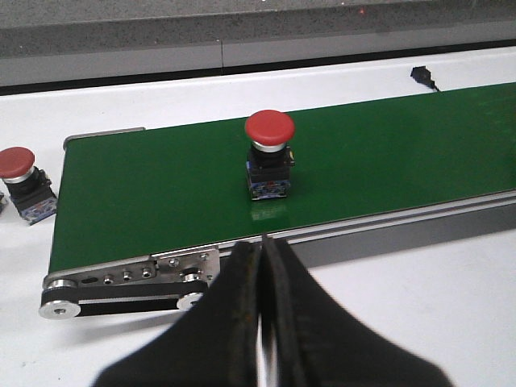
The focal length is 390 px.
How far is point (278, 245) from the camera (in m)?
0.114
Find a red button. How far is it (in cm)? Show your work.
Position in the image: (271, 128)
Edge pixels: (245, 127), (294, 127)
Size in pixels = 294 - 245 = 49 px
True size ≈ 3.6 cm
Distance from the camera = focal length * true size / size in pixels = 390 * 3.6 / 49 = 28.7 cm
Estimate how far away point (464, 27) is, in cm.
62.3
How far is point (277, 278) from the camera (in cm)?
9.4
